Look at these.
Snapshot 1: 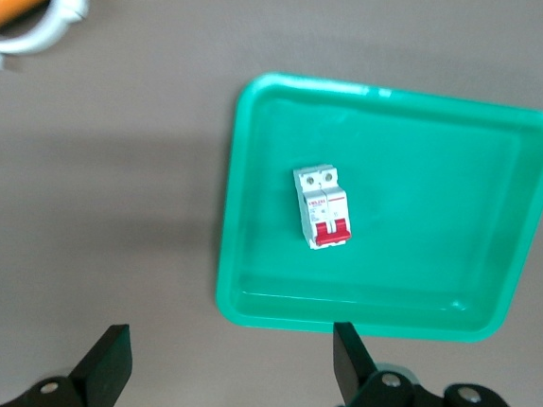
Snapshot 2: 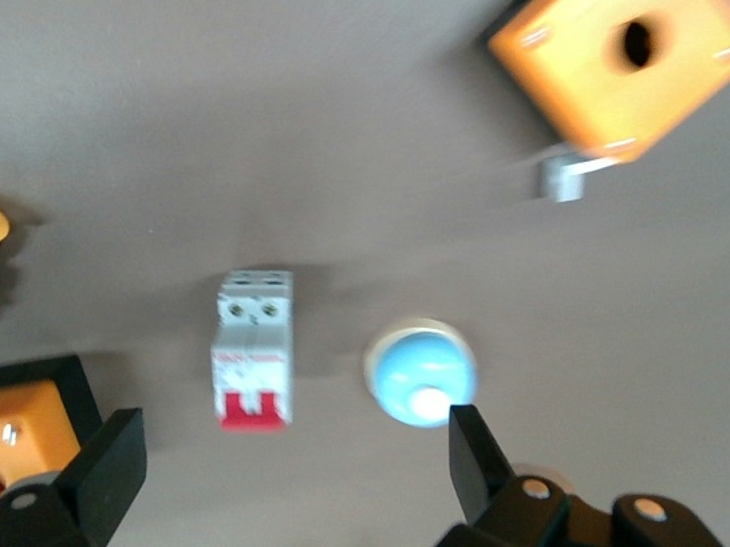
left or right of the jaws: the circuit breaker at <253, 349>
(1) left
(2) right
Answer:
1
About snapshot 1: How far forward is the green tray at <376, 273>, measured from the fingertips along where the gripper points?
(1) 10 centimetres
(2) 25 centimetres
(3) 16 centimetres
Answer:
2
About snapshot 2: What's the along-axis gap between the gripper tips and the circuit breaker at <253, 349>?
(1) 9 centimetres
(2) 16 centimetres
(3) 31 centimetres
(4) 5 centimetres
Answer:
1
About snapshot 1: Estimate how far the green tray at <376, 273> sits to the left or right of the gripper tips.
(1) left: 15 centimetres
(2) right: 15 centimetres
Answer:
2
